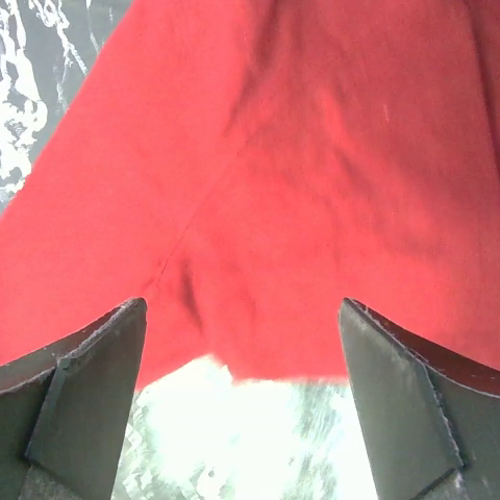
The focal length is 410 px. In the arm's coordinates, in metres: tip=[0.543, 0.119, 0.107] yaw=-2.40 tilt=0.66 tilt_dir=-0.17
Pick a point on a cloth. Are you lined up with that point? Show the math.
Cloth: at (258, 161)
Where the gripper would land if it went straight down: (315, 234)
Error right in the image ≈ -0.031 m
Error up in the image ≈ 0.040 m
Image right, in the arm's axes = (cos(yaw), sin(yaw)) = (cos(-2.40), sin(-2.40)) = (-0.737, -0.675)
Image up, in the arm's axes = (-sin(yaw), cos(yaw)) = (0.675, -0.737)
Move = error right × image right + error up × image up = -0.031 × (-0.737, -0.675) + 0.040 × (0.675, -0.737) = (0.050, -0.009) m
New position = tip + move = (0.543, 0.119) + (0.050, -0.009) = (0.593, 0.110) m
Length of the move = √(0.050² + (-0.009)²) = 0.051 m
Lined up (within 0.02 m)? 0.051 ≥ 0.02, so no
